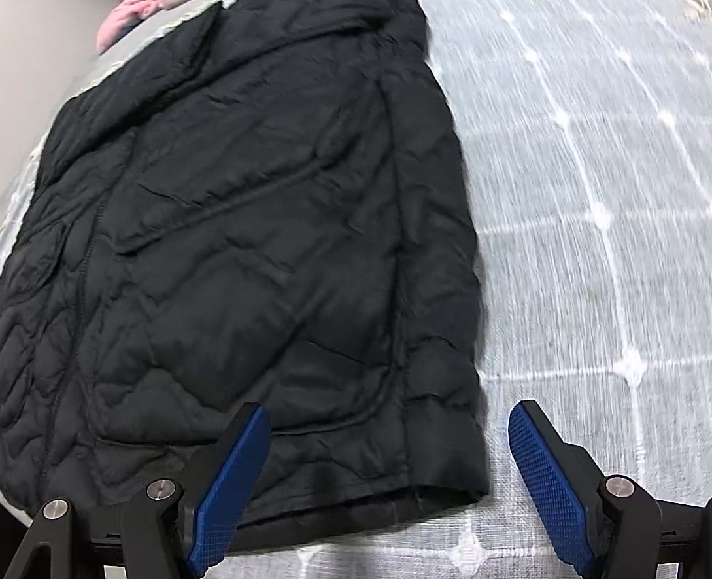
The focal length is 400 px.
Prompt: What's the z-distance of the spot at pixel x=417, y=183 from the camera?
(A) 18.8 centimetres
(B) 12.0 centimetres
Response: A

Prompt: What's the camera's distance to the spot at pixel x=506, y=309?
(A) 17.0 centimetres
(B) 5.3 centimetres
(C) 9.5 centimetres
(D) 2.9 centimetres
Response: A

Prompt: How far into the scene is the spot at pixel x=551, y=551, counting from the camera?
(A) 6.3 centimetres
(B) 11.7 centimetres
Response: B

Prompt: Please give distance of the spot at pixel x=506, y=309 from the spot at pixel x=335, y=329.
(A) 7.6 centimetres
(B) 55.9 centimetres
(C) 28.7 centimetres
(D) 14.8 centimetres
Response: A

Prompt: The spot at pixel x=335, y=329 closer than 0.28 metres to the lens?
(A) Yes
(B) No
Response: A

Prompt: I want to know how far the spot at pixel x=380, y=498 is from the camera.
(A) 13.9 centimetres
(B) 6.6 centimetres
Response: A

